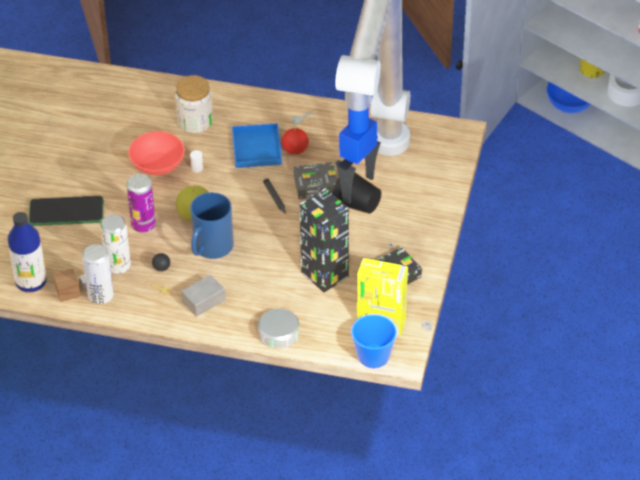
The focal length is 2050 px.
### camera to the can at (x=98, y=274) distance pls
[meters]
4.18

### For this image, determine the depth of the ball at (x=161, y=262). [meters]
4.28

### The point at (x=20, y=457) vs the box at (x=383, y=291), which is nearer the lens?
box at (x=383, y=291)

